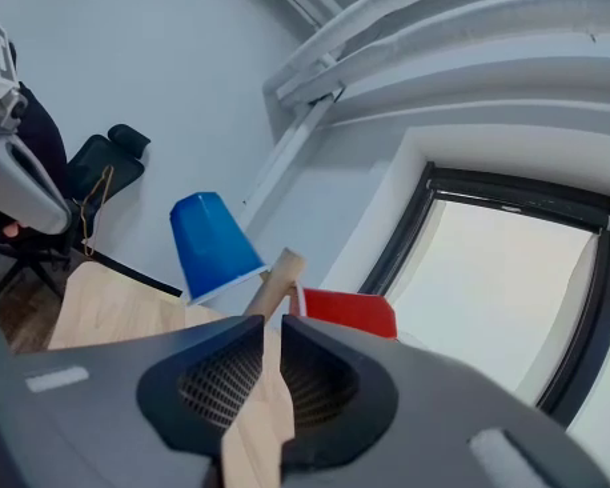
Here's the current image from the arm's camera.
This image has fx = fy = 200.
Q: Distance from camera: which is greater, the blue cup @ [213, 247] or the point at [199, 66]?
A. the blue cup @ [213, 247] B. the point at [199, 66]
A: B
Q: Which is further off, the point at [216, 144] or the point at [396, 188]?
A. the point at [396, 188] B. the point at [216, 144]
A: B
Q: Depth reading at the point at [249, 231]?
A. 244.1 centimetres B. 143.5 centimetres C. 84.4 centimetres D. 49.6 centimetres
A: B
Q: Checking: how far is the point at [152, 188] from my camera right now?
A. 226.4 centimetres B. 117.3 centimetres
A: B
